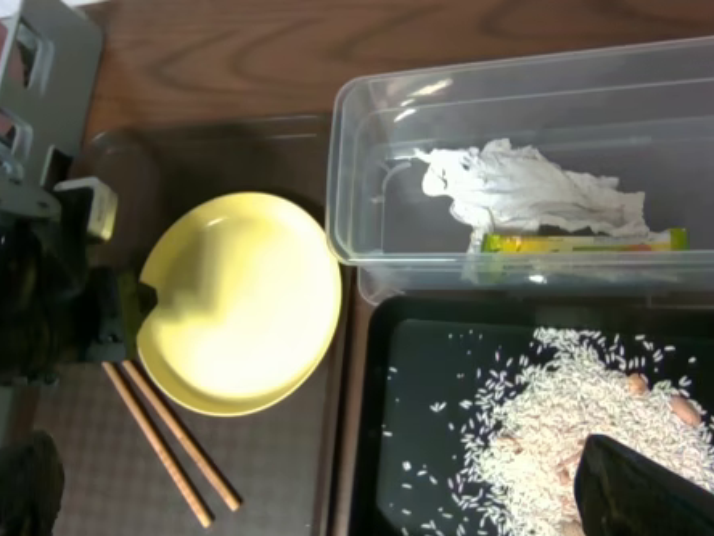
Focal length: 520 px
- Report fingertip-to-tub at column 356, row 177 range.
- 10.8 inches.
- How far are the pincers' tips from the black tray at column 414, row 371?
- 12.0 inches.
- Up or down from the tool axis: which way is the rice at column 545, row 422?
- Down.
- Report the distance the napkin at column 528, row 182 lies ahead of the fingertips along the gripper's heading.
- 11.9 inches.
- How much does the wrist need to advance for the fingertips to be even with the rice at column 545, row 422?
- 8.4 inches.
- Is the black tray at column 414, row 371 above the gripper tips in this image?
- Yep.
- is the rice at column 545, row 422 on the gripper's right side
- Yep.
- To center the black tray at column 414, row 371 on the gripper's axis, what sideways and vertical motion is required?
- 2.9 inches right / 5.8 inches down.
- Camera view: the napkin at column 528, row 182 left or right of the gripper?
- Right.
